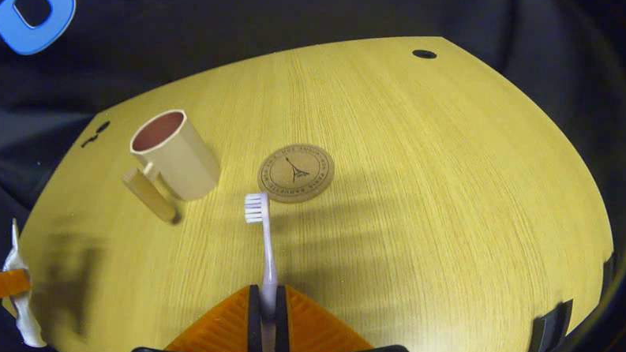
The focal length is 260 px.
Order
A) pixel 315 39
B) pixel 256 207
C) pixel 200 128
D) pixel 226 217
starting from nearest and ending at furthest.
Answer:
1. pixel 256 207
2. pixel 226 217
3. pixel 200 128
4. pixel 315 39

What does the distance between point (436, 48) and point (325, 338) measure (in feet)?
2.166

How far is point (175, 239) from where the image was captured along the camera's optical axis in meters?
0.254

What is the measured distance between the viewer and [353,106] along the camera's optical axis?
367mm

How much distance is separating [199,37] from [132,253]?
55.0cm

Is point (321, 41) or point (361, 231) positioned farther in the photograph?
point (321, 41)

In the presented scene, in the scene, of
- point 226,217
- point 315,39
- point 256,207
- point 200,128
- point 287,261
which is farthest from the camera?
point 315,39

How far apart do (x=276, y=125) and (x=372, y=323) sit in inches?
12.21

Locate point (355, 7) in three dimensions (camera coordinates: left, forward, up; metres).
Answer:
(-0.132, 0.483, 0.456)

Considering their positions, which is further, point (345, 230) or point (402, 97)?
point (402, 97)

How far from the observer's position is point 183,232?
0.259 metres

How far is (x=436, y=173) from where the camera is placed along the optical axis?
0.262m

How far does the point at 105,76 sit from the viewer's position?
46.9 centimetres

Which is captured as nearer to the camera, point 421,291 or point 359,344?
point 359,344

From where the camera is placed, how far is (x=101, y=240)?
0.269m

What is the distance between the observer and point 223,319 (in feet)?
0.325

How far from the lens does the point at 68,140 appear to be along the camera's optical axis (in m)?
0.546

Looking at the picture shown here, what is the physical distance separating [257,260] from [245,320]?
0.127 metres

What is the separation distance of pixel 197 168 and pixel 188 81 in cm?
44.1

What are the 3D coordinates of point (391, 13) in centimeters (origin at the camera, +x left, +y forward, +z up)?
(-22.8, 50.1, 45.9)

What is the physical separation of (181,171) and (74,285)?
11.10 inches

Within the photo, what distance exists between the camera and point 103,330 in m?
0.170

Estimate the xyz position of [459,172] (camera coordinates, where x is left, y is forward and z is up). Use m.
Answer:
(-0.170, 0.256, 0.005)
